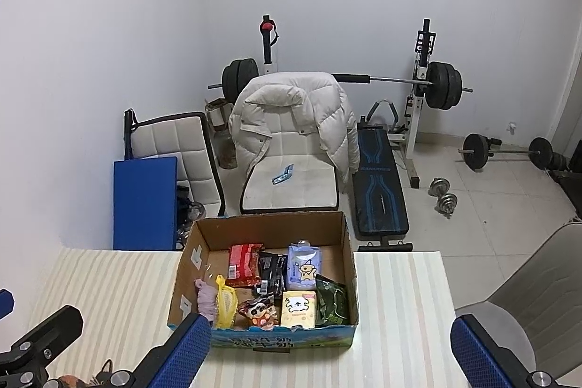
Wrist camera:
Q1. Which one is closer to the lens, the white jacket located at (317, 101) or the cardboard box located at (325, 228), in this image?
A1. The cardboard box.

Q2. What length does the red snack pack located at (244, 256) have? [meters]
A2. 0.091 m.

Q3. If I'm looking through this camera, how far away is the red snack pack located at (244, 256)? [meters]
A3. 0.589 m.

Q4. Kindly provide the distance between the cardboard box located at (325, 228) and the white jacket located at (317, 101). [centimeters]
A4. 80.2 cm.

